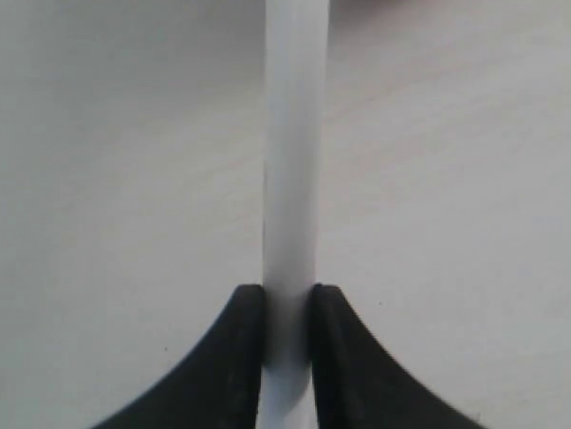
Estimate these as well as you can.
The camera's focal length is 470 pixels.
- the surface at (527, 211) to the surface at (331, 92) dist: 0.106 meters
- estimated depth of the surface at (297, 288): 0.107 meters
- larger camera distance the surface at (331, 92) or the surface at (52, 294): the surface at (52, 294)
